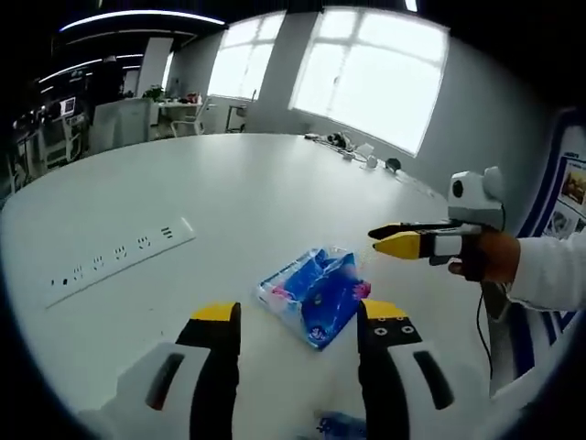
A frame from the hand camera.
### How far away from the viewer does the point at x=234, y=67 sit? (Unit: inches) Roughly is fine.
105

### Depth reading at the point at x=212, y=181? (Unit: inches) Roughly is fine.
16

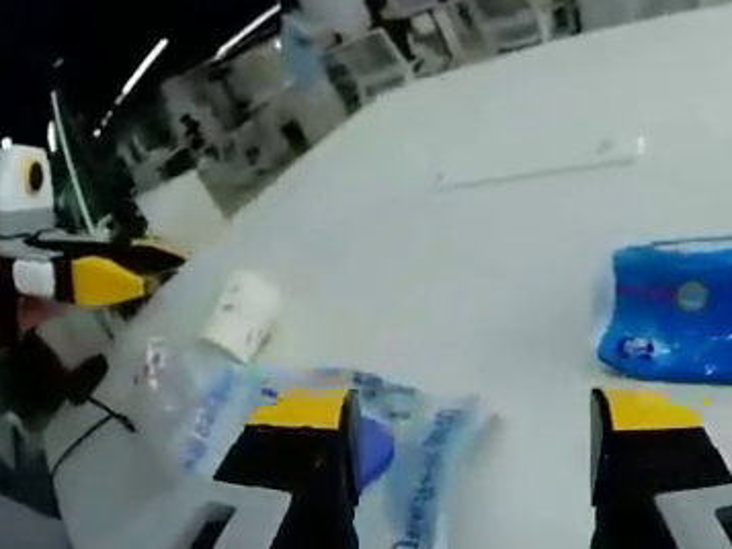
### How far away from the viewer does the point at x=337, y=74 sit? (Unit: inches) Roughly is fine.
134

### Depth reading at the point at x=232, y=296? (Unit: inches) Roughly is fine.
16

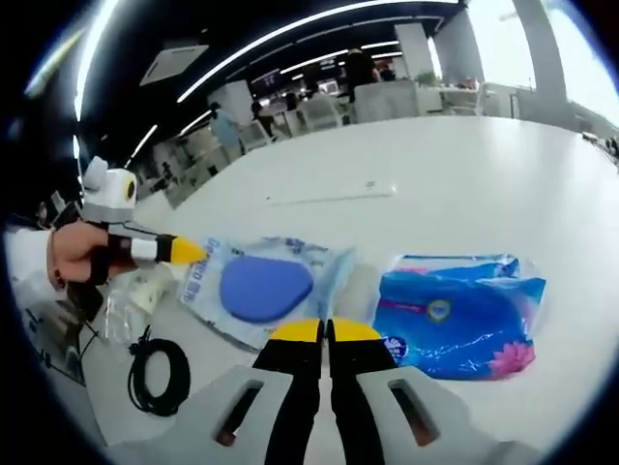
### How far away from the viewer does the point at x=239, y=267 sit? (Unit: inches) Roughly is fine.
9

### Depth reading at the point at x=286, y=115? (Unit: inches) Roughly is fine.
121

